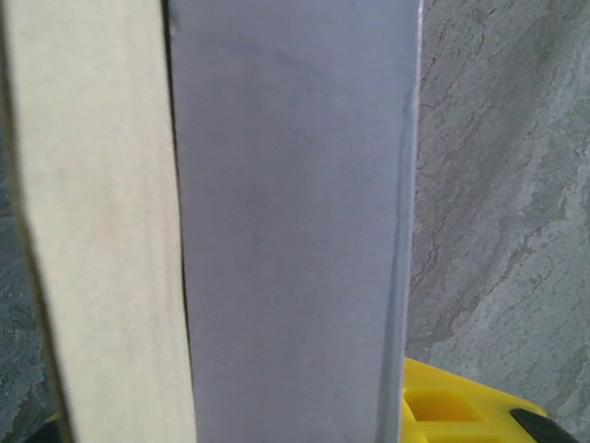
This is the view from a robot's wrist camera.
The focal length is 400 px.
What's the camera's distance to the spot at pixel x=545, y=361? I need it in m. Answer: 0.178m
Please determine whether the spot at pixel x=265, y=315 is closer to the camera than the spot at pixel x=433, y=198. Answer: Yes
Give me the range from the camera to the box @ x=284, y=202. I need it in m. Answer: 0.048m
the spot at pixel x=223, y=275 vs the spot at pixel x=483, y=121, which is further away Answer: The spot at pixel x=483, y=121
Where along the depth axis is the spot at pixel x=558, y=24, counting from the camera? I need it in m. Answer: 0.162m
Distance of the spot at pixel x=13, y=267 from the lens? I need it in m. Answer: 0.210m
